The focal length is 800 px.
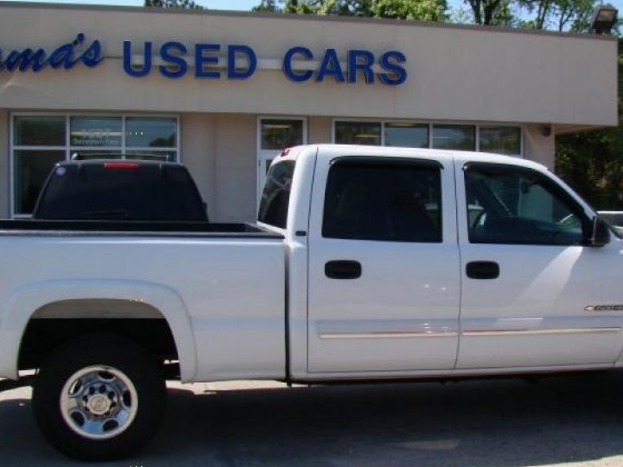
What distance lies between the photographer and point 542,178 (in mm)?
5643

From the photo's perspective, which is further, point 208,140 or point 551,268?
point 208,140

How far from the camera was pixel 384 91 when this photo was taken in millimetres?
15983

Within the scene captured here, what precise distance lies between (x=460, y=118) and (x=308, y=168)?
456 inches

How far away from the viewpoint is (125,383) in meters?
5.02

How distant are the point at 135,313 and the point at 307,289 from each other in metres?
1.06

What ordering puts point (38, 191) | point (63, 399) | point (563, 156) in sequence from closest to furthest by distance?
point (63, 399), point (38, 191), point (563, 156)

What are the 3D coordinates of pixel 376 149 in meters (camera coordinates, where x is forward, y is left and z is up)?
(5.52, -0.45, 0.58)

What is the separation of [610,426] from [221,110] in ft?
35.9

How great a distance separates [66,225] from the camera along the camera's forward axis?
5968mm

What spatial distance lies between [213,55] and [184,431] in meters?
10.6

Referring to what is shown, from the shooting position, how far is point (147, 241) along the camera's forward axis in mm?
4924

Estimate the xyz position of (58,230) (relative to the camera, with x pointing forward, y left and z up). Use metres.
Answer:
(5.17, 1.60, 0.02)

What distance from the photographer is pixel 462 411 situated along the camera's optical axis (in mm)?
6235

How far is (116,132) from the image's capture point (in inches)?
621

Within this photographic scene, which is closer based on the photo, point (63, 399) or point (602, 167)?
point (63, 399)

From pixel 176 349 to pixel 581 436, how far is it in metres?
2.89

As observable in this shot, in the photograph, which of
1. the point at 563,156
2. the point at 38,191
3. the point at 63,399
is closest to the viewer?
the point at 63,399

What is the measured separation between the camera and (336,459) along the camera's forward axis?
5.16 meters

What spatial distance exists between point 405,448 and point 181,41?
452 inches

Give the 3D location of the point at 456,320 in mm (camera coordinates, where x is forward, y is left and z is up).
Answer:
(5248, -957, -576)

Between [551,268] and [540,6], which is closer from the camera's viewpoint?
[551,268]

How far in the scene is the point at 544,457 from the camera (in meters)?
5.16
